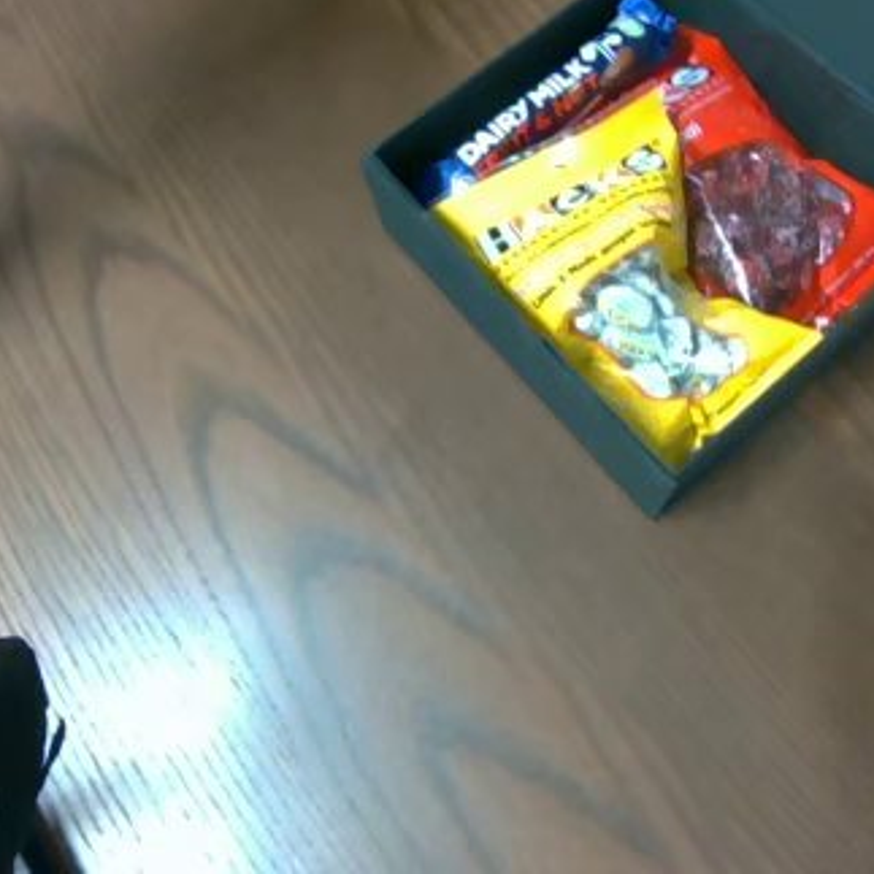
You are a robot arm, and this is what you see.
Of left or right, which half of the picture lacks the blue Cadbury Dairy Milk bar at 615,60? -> left
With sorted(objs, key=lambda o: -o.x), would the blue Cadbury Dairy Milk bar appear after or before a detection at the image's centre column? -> before
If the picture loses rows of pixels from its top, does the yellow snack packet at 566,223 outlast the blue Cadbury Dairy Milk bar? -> yes
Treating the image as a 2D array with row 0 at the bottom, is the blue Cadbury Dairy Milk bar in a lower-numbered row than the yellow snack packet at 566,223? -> no
